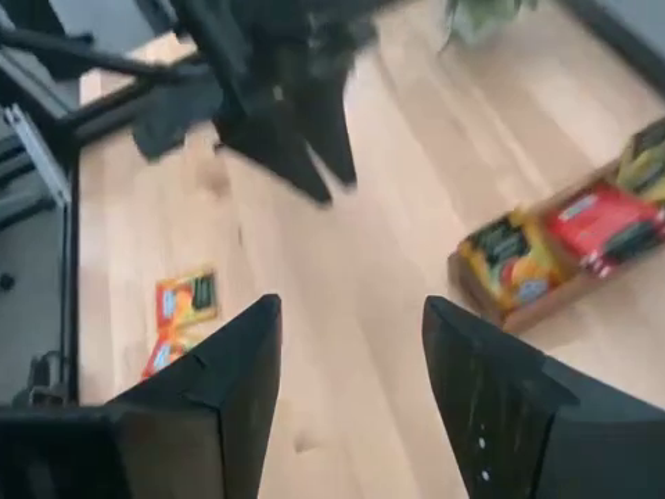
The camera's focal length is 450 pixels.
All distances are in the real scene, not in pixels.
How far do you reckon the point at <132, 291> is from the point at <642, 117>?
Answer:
60.3 cm or so.
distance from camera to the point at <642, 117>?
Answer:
The depth is 47.6 cm.
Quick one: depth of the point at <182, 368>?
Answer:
I'd estimate 6.9 cm.
